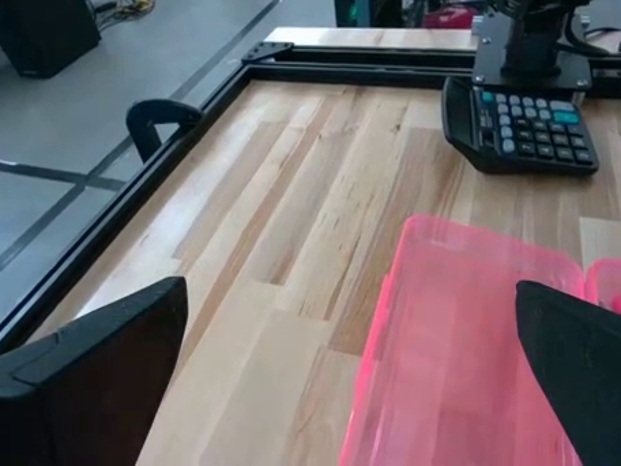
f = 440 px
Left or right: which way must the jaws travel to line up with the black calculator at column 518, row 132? Right.
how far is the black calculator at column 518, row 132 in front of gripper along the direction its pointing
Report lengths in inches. 13.0in.
